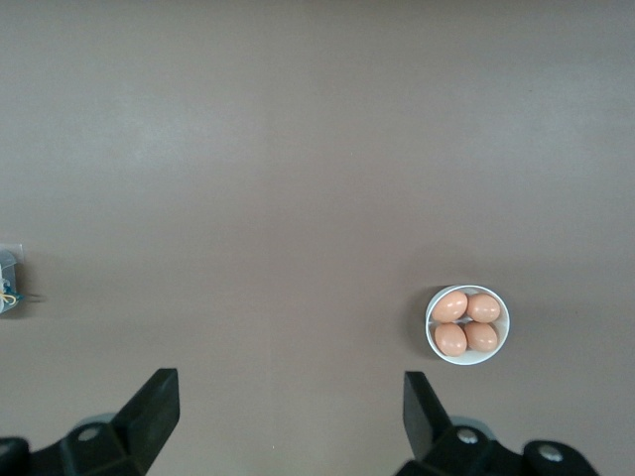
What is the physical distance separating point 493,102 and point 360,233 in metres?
0.264

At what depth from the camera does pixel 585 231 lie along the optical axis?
1.850 feet

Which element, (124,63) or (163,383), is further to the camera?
(124,63)

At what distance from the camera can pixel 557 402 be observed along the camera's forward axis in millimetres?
602

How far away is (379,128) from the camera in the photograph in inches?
21.57

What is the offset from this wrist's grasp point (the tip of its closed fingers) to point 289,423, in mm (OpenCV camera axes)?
(-39, 238, 452)

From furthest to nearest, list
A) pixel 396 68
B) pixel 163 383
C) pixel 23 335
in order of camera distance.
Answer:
pixel 23 335, pixel 396 68, pixel 163 383

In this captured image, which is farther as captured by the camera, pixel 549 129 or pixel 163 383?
pixel 549 129

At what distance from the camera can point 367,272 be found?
57.9cm

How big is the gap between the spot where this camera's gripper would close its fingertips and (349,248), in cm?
41.6

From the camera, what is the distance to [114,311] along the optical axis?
59.4 centimetres

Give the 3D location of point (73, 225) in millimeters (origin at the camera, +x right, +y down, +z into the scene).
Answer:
(-372, -21, 575)

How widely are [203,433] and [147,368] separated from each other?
0.464 feet

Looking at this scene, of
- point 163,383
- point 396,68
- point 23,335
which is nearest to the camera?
point 163,383

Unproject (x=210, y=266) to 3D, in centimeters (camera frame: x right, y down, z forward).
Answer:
(-16.5, 4.0, 58.1)

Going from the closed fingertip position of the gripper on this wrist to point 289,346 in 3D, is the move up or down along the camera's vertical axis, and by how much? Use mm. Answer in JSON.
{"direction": "down", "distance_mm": 107}

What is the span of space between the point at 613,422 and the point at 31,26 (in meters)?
1.055

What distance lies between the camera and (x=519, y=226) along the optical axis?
22.23 inches

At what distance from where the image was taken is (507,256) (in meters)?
0.571

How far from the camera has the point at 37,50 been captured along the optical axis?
53.9 centimetres

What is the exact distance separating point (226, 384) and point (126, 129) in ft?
1.364

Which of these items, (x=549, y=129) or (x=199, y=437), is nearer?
(x=549, y=129)

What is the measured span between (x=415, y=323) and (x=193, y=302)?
34.2 centimetres

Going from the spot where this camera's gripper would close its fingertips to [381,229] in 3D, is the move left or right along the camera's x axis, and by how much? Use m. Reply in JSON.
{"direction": "right", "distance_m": 0.102}

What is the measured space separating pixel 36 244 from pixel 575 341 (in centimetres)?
84.3

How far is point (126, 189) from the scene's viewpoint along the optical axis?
56.6 centimetres

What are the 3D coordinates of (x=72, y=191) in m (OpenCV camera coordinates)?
(-0.368, -0.071, 0.568)
